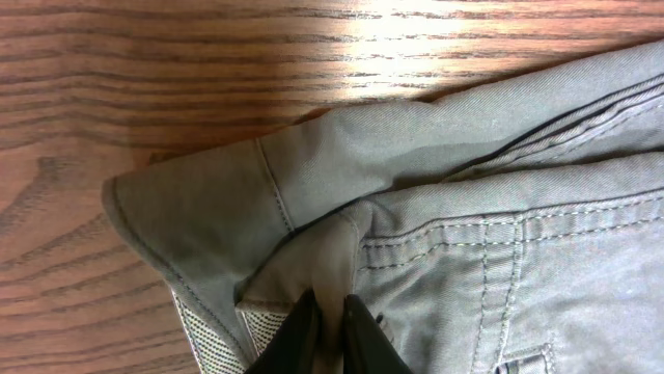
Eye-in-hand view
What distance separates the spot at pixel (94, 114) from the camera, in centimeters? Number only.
9.2
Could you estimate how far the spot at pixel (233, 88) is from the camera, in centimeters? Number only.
9.3
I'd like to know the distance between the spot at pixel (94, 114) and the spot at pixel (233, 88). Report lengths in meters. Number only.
0.039
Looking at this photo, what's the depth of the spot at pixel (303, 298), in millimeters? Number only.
85
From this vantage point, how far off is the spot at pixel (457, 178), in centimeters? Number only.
10.9
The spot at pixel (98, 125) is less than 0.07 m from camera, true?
No.
